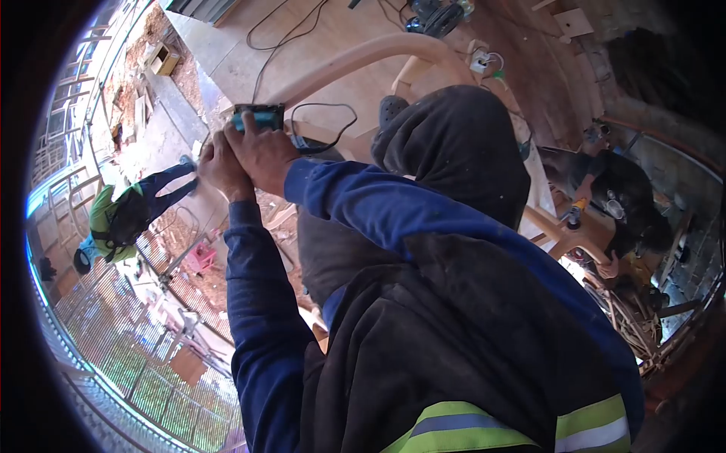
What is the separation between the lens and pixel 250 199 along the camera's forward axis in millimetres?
311

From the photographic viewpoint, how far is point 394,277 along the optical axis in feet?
0.949

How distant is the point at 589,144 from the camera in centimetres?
165.1

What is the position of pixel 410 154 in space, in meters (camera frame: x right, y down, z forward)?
(0.059, -0.163, 0.475)

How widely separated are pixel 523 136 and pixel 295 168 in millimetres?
1295

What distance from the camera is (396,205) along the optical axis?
0.808 feet

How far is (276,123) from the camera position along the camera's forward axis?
13.76 inches

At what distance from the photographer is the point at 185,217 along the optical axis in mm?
1805

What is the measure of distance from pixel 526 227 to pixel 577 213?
15.51 inches

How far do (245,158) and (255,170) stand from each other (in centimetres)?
2.3

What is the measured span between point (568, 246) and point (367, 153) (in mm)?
751

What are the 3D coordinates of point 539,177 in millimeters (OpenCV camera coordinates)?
(979, -333, 1185)

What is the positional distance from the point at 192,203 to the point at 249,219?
7.376 feet

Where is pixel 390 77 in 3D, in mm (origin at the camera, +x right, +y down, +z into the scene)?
(37, -727, 929)

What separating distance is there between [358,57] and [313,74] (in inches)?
3.37

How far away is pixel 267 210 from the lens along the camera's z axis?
77.69 inches

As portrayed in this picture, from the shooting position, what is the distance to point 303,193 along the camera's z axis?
0.278 meters

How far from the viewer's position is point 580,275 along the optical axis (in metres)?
2.013
